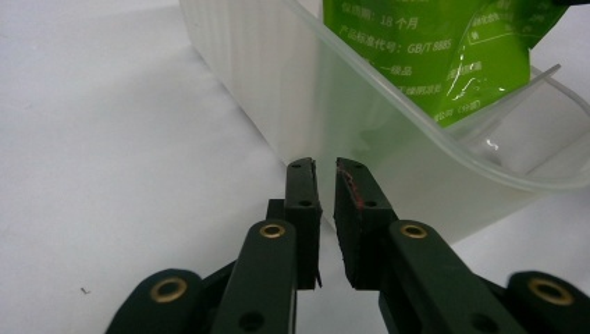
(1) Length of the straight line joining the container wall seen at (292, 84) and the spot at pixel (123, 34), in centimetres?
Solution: 17.7 centimeters
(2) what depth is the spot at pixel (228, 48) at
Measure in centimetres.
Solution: 15.9 centimeters
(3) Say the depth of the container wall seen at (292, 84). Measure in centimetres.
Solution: 11.9 centimeters
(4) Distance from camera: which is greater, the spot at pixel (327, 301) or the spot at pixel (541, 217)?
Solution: the spot at pixel (541, 217)
